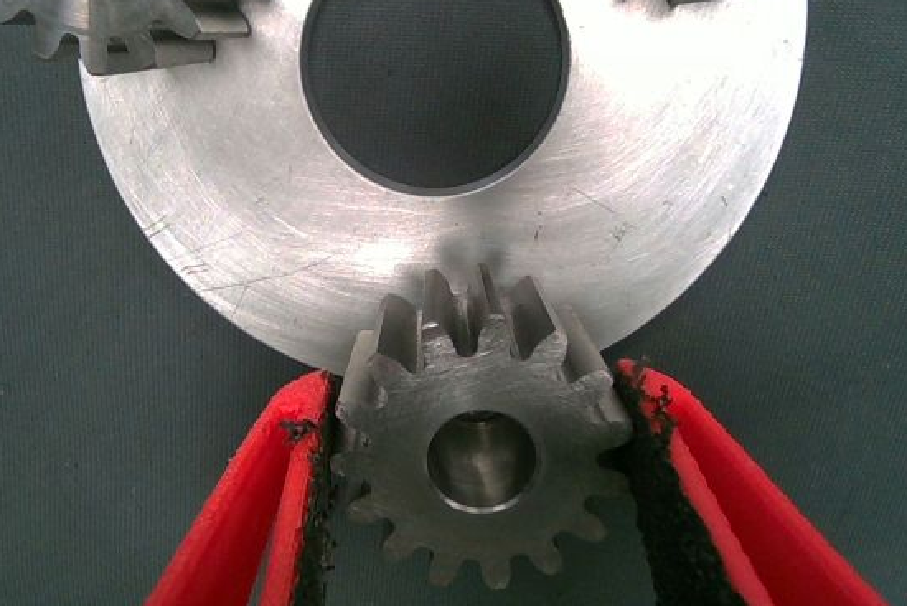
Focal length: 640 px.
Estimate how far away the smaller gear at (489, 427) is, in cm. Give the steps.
Physical size ~ 3.8 cm
Edge pixels: (340, 418), (628, 436)
Size in pixels = sqrt((628 - 340)**2 + (436 - 418)**2) = 289 px
Depth = focal length * physical size / size in pixels = 640 * 3.8 / 289 = 8.4 cm
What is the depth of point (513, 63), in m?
0.123
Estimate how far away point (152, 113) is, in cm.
12.3
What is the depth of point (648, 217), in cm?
12.7
